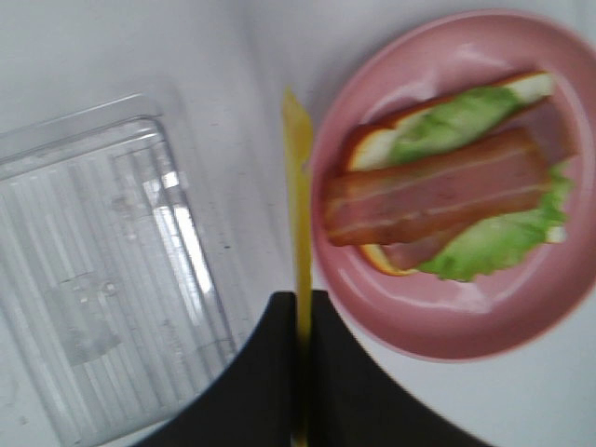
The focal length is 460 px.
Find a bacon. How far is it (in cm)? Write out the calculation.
Location: (495, 176)
Edges: (324, 222), (546, 162)
Size in pixels = √((546 − 324)² + (222 − 162)²) = 230 px
True size ≈ 13.2 cm
Distance from the camera = focal length × true size ÷ size in pixels = 460 × 13.2 ÷ 230 = 26.4 cm
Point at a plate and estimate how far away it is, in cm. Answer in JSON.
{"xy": [431, 318], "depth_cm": 30.0}
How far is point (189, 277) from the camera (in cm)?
28.3
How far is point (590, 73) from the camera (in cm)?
27.4
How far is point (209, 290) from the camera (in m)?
0.29
